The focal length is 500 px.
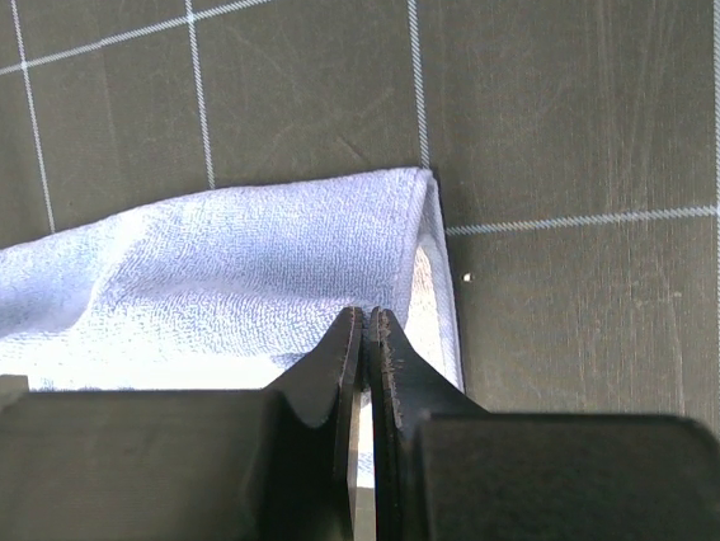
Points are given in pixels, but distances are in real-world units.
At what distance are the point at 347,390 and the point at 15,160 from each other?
28.1cm

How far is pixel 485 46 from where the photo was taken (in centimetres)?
18.8

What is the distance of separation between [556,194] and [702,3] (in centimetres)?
7.8

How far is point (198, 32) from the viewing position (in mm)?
229

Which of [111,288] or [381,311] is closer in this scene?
[381,311]

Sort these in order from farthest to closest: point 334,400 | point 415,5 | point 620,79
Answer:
point 415,5, point 620,79, point 334,400

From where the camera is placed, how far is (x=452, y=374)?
203 mm

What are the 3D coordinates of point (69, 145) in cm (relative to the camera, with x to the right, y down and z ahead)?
(-15.5, -6.7, 26.6)

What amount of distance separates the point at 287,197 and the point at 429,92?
2.84 inches

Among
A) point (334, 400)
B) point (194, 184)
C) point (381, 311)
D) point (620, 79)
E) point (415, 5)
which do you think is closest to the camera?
point (334, 400)

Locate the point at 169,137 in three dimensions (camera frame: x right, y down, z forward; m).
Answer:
(-0.093, -0.065, 0.244)

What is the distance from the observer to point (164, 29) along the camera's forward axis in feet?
0.773

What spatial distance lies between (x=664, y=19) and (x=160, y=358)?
0.715ft

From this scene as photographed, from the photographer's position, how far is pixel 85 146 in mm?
263

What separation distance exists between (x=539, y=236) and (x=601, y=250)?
0.91 inches

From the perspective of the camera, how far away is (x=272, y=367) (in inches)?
7.29

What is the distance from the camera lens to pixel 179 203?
22.2 centimetres

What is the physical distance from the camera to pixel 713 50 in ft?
0.534

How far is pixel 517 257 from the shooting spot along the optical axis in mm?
196

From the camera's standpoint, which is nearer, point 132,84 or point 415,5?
point 415,5

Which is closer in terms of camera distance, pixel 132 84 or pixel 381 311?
pixel 381 311

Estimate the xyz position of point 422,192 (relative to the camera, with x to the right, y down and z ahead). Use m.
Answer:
(0.024, -0.030, 0.189)

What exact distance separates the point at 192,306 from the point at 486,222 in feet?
0.384
